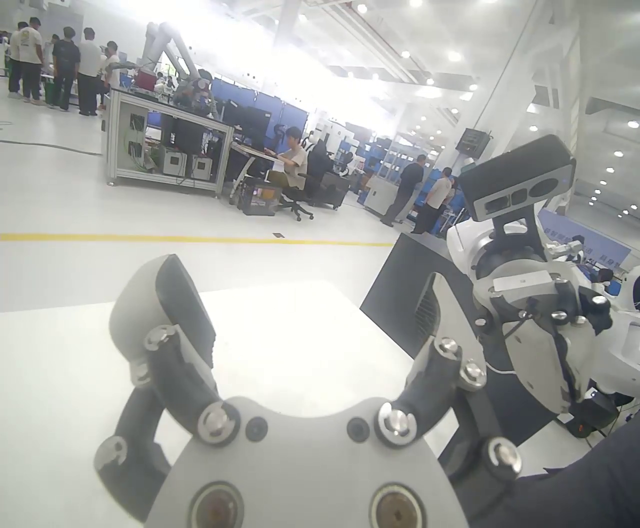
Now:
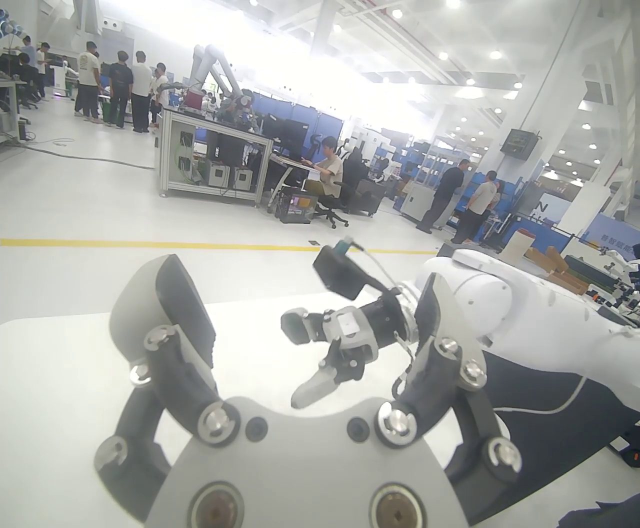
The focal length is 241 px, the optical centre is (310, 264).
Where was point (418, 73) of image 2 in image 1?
[382, 70]
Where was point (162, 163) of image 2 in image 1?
[109, 148]
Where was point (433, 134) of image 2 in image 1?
[394, 131]
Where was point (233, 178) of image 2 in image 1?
[191, 167]
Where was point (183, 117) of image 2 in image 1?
[135, 99]
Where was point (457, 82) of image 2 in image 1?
[418, 81]
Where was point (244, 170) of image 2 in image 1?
[203, 158]
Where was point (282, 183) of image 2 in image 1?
[244, 173]
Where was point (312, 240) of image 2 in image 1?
[277, 232]
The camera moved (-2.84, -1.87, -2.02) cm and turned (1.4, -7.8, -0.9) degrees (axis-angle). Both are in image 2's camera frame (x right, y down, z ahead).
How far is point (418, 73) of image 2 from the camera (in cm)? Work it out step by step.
Same point in image 1: (382, 70)
Lens distortion: too large to triangulate
Estimated depth ~ 607.5 cm
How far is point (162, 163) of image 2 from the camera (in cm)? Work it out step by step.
Same point in image 1: (109, 148)
Lens distortion: too large to triangulate
Estimated depth ~ 267.0 cm
